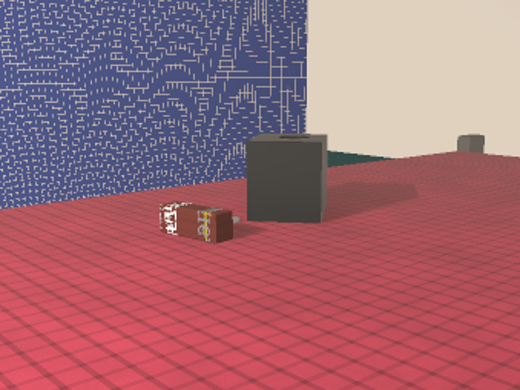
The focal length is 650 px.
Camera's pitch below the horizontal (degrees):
10
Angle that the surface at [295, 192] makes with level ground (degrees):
90
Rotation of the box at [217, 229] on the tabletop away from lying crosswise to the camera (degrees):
40
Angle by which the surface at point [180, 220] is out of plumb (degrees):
0
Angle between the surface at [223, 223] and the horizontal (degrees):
90
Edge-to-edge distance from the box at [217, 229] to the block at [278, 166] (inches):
1.9
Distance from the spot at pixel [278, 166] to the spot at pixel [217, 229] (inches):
3.3
